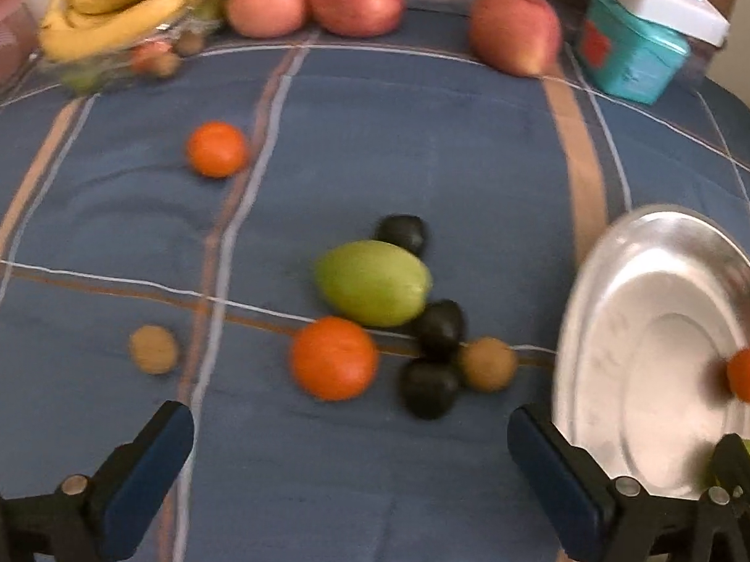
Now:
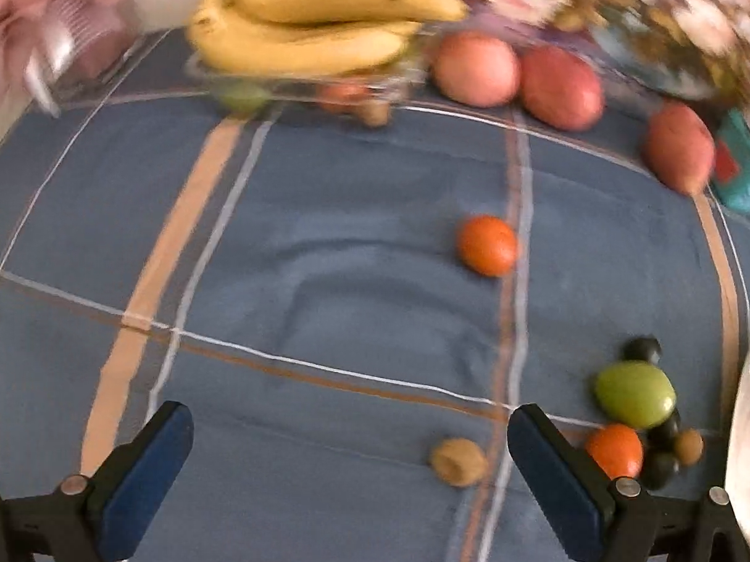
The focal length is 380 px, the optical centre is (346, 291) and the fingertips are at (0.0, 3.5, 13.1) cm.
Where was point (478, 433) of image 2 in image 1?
[180, 324]
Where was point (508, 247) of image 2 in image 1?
[227, 146]
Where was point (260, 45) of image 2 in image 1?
[79, 35]
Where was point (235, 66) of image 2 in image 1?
[65, 55]
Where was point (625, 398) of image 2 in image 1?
[344, 284]
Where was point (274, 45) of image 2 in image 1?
[89, 31]
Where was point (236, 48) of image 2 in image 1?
[64, 41]
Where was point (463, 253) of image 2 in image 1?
[188, 160]
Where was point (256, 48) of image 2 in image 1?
[77, 37]
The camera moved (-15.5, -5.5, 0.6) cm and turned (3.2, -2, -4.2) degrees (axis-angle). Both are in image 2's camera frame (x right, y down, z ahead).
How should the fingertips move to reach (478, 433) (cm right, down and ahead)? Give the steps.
Match in image 1: (180, 324)
Lens distortion: too large to triangulate
Depth by eye ≈ 18.6 cm
Right of the camera ≈ 7.1 cm
Down from the camera ≈ 7.7 cm
From the fingertips = (right, down, depth) − fingertips = (7.1, 7.7, 18.6) − (0.0, 3.5, 13.1) = (7.1, 4.2, 5.5) cm
If I closed now, would that point be between the fingertips? no
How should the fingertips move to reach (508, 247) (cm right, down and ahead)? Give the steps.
Match in image 1: (227, 146)
Lens distortion: too large to triangulate
Depth by eye ≈ 20.7 cm
Right of the camera ≈ 9.5 cm
Down from the camera ≈ -2.6 cm
From the fingertips = (right, down, depth) − fingertips = (9.5, -2.6, 20.7) − (0.0, 3.5, 13.1) = (9.5, -6.1, 7.6) cm
If I closed now, would that point be between the fingertips? no
